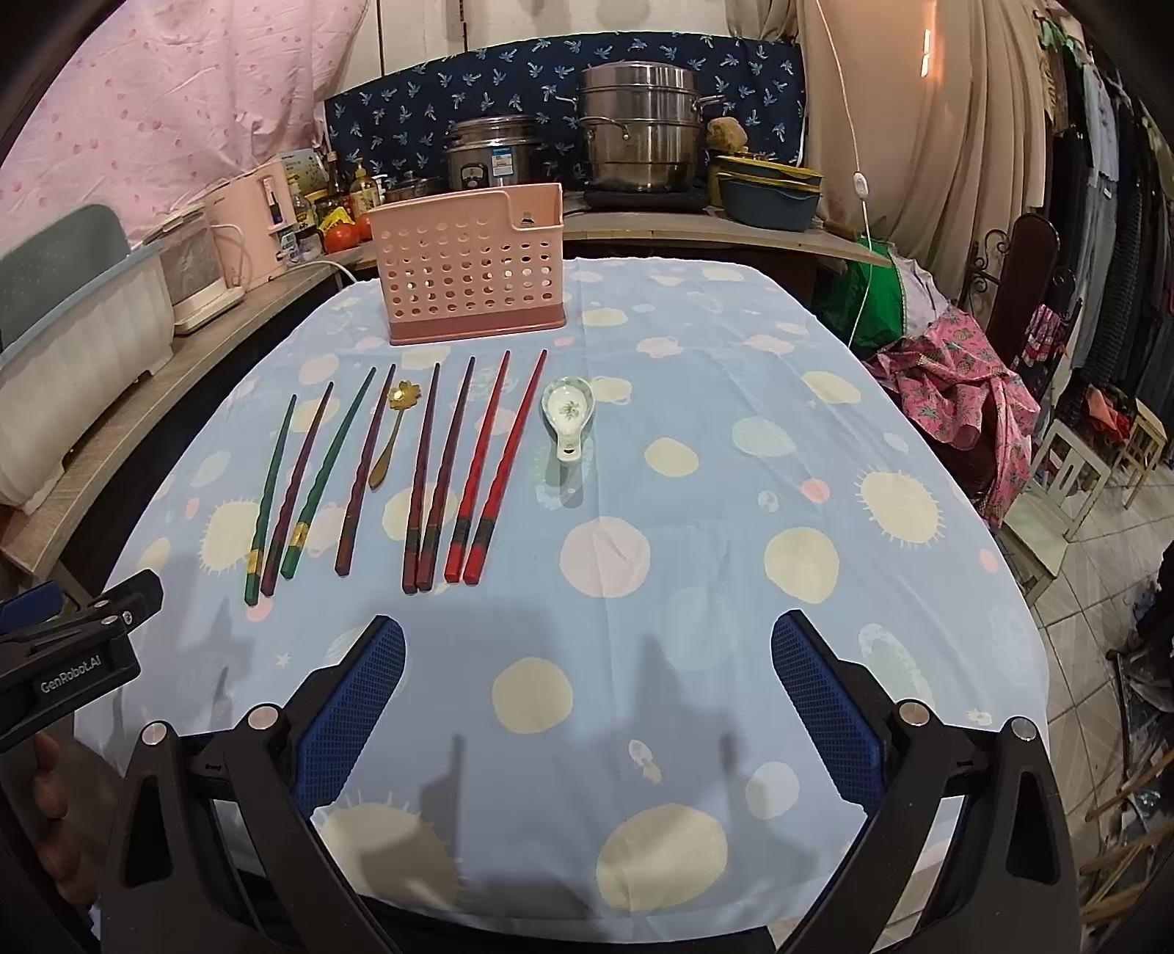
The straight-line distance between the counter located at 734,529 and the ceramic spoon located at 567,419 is 13.9 centimeters.
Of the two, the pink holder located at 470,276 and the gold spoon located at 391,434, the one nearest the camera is the gold spoon.
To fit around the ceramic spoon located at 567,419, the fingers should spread 3.4 centimeters.
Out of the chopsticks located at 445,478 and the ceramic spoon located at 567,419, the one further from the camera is the ceramic spoon.
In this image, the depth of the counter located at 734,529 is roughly 23.8 centimeters.
